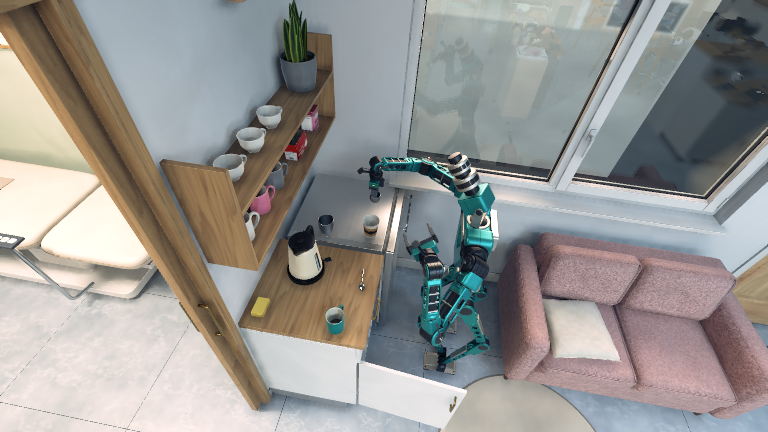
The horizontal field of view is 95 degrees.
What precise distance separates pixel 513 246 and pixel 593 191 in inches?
24.30

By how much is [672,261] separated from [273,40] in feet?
7.790

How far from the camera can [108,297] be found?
2.511 metres

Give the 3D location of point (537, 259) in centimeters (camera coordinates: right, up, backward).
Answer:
(94.6, -26.8, -219.0)

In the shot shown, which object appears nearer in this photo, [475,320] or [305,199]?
[475,320]

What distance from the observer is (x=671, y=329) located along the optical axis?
2096 mm

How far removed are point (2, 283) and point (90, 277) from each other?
0.655 meters

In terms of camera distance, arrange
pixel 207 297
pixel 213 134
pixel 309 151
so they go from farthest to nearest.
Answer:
1. pixel 309 151
2. pixel 207 297
3. pixel 213 134

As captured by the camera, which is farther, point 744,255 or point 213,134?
point 744,255

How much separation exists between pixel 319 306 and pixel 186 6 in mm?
1197

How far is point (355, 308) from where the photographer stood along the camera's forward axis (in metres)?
1.613

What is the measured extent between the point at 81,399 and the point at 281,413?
1156 mm

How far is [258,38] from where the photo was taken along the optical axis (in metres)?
1.330

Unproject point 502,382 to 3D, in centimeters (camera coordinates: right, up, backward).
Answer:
(74.9, -105.3, -224.6)

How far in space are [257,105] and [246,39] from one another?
0.792ft

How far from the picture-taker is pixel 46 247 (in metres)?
2.067

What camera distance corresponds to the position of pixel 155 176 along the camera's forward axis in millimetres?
899

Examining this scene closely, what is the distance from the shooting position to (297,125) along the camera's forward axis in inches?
53.99

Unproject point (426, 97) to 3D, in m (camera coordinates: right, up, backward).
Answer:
(0.441, 1.229, -3.684)

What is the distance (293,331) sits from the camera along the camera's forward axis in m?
1.520

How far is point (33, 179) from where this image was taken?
2.445 meters

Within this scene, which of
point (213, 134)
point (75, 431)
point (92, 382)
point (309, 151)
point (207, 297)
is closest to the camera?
point (213, 134)
